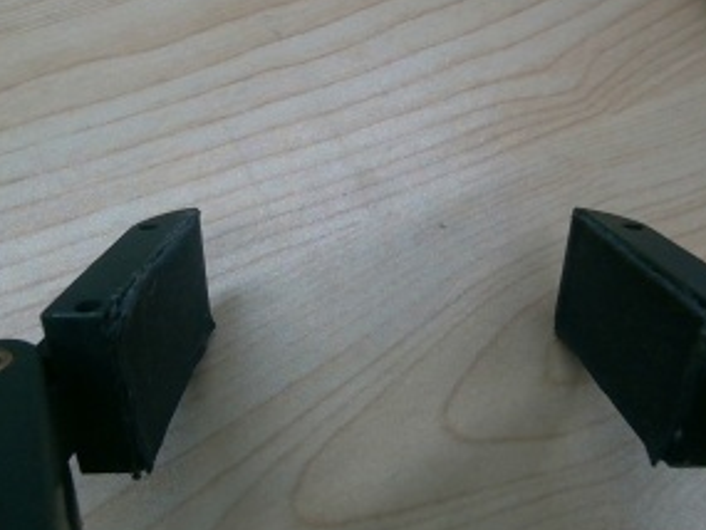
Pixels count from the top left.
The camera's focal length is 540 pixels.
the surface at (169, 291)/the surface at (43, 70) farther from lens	the surface at (43, 70)
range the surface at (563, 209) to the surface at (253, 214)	7 centimeters
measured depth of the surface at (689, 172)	12 centimeters
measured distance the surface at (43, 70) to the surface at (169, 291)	9 centimeters
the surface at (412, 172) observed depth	12 centimeters
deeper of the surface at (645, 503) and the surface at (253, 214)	the surface at (253, 214)
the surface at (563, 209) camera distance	12 centimeters
